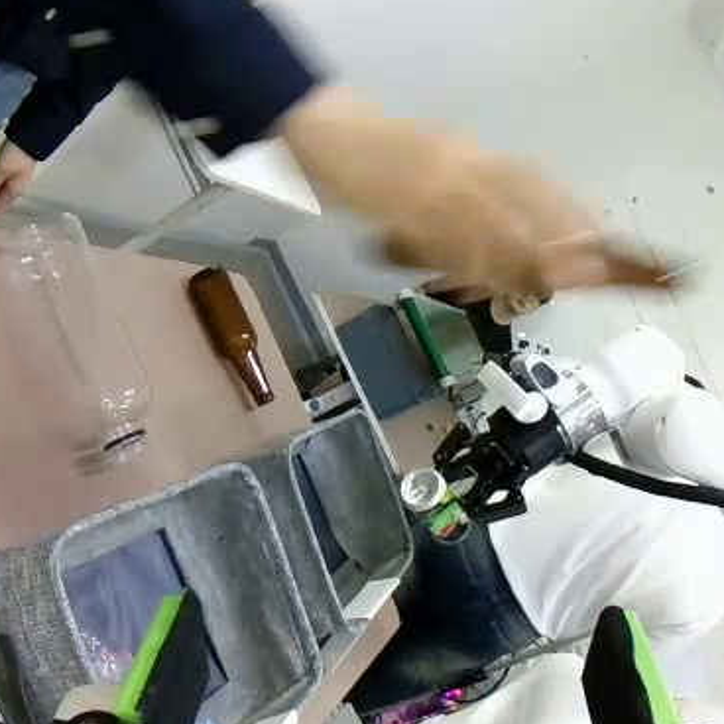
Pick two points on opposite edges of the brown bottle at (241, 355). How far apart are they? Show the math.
True size ≈ 19.0 cm
Edge pixels: (202, 269), (264, 403)
Size in the image = √((264 - 202)² + (403 - 269)²) = 148 px
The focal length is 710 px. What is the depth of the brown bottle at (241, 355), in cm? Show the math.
Depth = focal length · true size / size in the image = 710 · 19.0 / 148 = 91.1 cm
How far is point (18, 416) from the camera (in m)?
0.555
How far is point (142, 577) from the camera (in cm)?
60.7
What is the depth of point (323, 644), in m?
0.744
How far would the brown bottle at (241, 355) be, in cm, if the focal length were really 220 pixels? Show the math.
Depth = focal length · true size / size in the image = 220 · 19.0 / 148 = 28.2 cm
